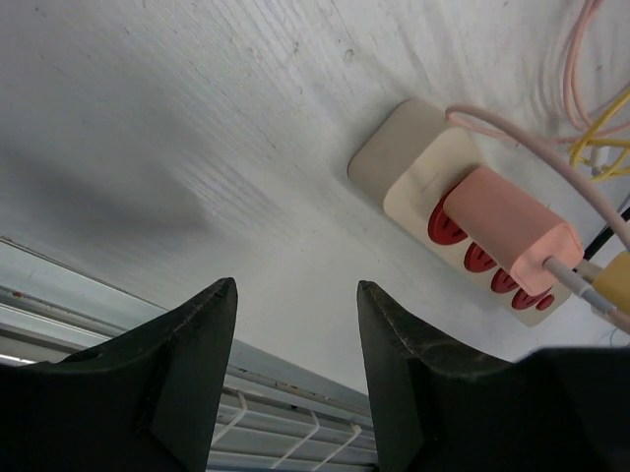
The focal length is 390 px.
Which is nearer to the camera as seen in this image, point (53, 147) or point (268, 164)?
point (53, 147)

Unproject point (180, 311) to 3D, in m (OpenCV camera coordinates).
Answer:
(-0.034, 0.019, 0.104)

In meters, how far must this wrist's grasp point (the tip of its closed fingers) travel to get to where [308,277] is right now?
0.059

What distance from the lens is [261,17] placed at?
122 mm

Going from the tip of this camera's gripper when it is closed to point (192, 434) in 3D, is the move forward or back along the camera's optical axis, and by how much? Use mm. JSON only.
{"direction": "back", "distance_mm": 55}

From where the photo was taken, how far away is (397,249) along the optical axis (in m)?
0.225

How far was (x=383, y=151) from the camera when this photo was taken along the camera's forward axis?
0.159 metres

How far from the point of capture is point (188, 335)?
91 mm

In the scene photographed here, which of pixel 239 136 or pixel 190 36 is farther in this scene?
pixel 239 136

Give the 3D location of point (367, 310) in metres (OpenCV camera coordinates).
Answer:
(0.017, 0.020, 0.111)

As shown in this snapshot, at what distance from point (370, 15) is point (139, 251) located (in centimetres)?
12.5

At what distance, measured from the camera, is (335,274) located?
21.6 cm

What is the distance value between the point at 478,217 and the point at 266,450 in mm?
274

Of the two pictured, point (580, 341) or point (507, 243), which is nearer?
point (507, 243)

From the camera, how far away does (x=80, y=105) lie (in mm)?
117

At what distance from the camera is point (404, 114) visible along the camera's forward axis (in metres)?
0.159

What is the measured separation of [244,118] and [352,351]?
0.192m

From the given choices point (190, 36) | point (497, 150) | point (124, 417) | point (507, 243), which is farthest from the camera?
point (497, 150)

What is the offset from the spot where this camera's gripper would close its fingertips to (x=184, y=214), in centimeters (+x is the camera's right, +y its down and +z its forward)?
(-4.4, -2.7, 0.5)

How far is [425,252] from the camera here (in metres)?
0.239

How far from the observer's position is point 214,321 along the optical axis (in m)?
0.114

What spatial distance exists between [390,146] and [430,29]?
1.84 inches

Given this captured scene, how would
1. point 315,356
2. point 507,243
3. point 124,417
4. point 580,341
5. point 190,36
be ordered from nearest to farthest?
point 124,417
point 190,36
point 507,243
point 315,356
point 580,341

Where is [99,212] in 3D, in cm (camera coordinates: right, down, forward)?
(-7.5, -1.0, 13.9)

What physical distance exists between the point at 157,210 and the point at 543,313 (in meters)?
0.306

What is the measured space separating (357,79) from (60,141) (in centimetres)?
10.6

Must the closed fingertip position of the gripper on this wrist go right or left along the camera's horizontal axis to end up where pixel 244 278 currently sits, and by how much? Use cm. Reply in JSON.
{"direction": "left", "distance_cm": 2.5}
